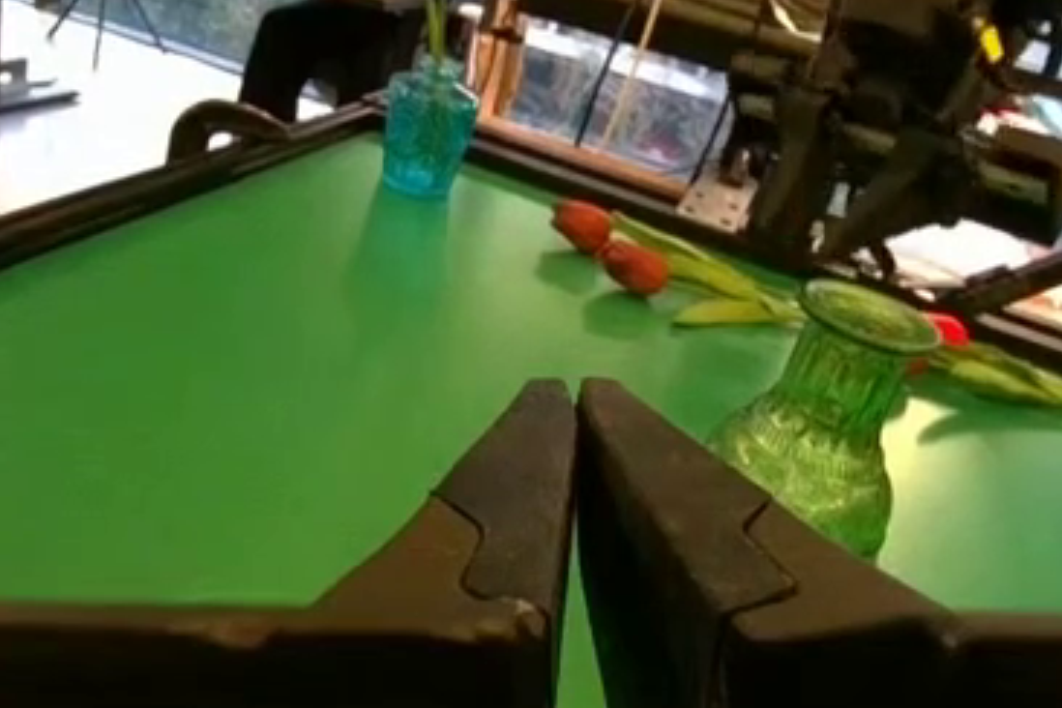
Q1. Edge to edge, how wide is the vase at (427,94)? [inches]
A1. It's about 2.5 inches across.

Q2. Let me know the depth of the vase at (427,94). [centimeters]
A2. It's about 71.1 centimeters away.

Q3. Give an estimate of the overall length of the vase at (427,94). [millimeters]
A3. Around 102 millimeters long.

